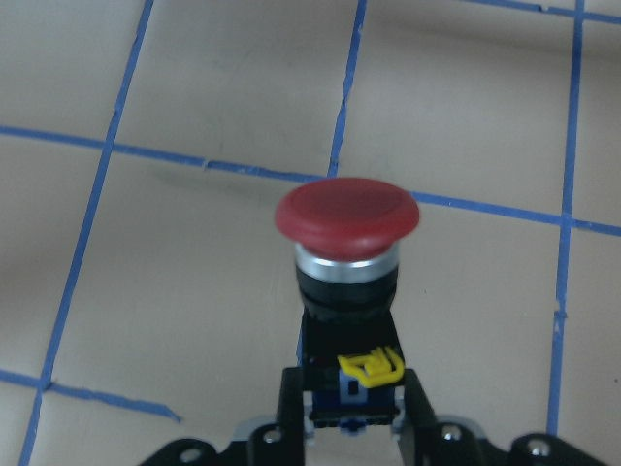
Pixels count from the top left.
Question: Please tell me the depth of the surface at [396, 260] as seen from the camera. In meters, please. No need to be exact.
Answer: 0.12 meters.

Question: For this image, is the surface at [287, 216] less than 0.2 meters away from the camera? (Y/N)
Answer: Y.

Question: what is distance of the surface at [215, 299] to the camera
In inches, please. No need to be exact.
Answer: 17 inches.

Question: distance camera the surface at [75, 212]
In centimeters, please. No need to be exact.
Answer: 46 centimeters.

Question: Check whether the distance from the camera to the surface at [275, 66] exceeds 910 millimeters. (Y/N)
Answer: N.

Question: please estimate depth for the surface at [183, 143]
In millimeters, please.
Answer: 474 millimeters.

